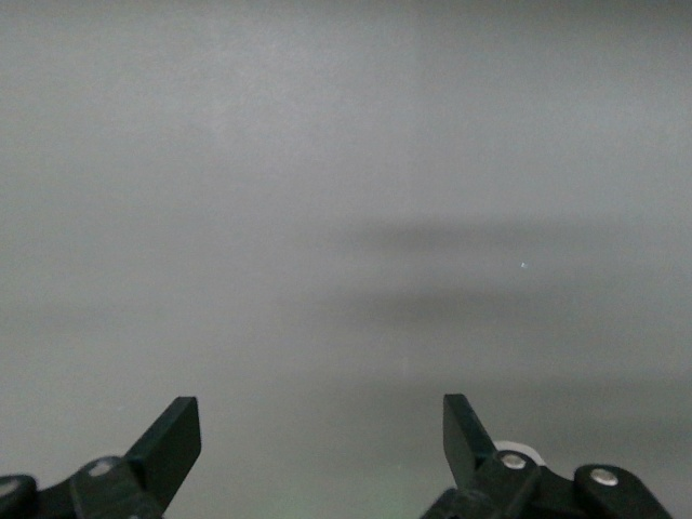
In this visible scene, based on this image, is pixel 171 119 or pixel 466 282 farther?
pixel 466 282

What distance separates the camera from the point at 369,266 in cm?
49.7

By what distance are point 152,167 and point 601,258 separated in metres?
0.529

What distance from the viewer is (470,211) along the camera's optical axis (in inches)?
18.81

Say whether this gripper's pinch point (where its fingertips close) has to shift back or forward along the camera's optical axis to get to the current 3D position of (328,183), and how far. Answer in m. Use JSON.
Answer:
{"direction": "forward", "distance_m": 0.305}

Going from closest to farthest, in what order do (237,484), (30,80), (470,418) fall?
1. (470,418)
2. (30,80)
3. (237,484)

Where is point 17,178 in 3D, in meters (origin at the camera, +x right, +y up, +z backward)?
(-0.373, 0.096, -0.468)

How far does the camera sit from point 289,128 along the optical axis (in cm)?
45.2

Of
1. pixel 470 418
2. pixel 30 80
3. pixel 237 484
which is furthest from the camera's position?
pixel 237 484

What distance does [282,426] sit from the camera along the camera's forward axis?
1.845ft

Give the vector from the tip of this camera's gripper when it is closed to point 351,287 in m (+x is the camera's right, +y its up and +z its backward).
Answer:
(0.013, 0.035, -0.341)

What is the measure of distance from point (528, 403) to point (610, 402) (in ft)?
0.361

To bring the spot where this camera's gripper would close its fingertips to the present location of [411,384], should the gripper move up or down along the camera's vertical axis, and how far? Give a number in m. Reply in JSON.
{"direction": "down", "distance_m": 0.094}

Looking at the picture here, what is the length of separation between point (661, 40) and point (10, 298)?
789 millimetres

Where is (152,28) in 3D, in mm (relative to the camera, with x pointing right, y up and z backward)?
(-200, 240, -424)

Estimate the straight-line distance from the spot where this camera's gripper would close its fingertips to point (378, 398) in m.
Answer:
0.404

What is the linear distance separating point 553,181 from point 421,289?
0.192 meters

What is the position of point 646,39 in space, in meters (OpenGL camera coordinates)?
(0.304, 0.230, -0.426)

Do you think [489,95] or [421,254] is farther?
[421,254]

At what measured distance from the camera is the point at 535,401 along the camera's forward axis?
0.551m

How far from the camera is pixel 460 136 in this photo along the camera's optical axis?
0.454 metres

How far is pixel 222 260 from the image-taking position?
495mm

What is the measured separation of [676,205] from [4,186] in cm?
76.5

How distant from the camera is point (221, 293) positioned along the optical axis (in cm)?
50.8

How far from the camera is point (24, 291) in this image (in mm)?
507

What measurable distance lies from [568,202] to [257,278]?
37.0 cm
